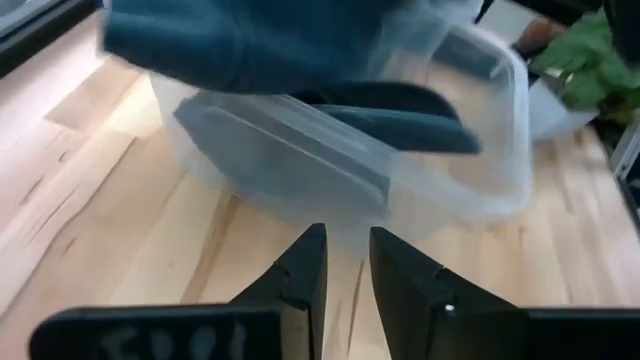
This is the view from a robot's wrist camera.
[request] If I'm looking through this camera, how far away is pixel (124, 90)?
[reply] Close to 32.0 centimetres.
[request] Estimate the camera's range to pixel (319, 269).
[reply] It's 7.4 centimetres away.
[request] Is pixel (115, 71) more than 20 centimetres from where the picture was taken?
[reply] Yes.
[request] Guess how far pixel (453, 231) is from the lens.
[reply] Around 34.0 centimetres.
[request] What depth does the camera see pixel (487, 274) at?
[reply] Estimated at 32.2 centimetres.
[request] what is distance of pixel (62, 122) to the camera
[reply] Around 28.3 centimetres.
